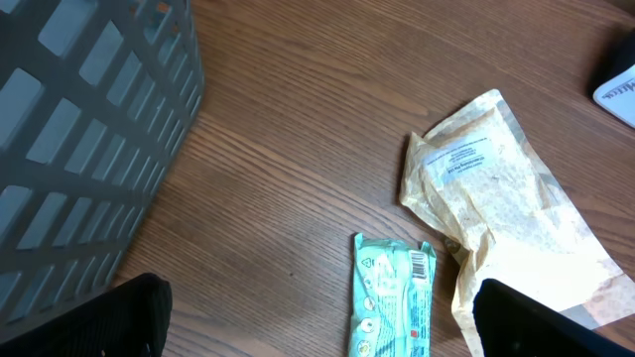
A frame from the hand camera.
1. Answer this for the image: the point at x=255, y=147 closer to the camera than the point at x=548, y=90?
Yes
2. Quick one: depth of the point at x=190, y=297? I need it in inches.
11.5 inches
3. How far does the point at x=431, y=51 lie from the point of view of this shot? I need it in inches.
14.5 inches
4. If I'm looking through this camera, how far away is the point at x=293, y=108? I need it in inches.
13.3 inches
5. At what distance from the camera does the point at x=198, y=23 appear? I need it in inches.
13.5 inches
